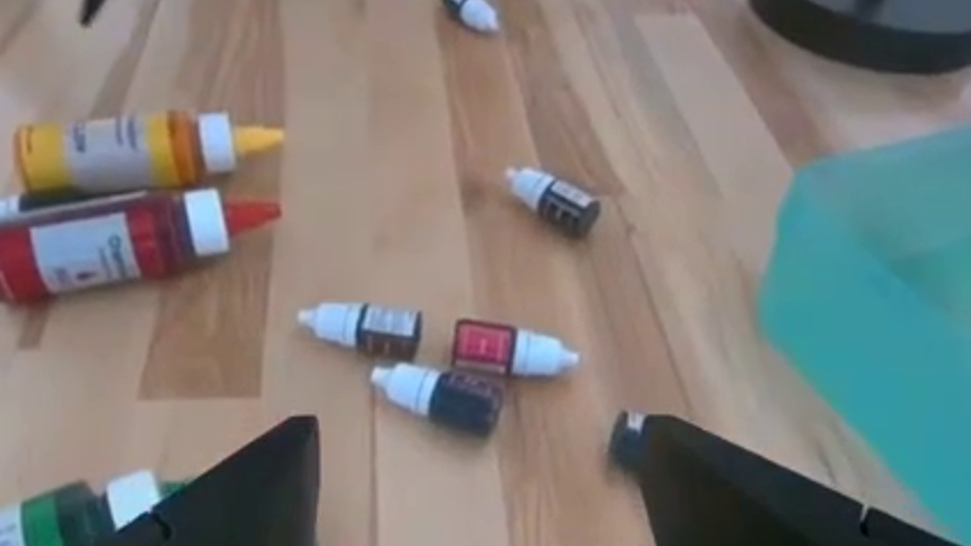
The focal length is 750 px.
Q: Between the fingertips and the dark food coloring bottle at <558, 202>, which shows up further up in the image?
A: In the image, the dark food coloring bottle at <558, 202> appears further up.
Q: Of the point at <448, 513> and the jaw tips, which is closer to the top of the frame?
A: The jaw tips are closer to the top edge than the point at <448, 513>.
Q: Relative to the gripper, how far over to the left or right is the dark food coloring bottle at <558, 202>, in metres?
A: Best guess: 0.057 metres to the right.
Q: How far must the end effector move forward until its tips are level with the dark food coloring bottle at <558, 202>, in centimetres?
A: 24.5 centimetres.
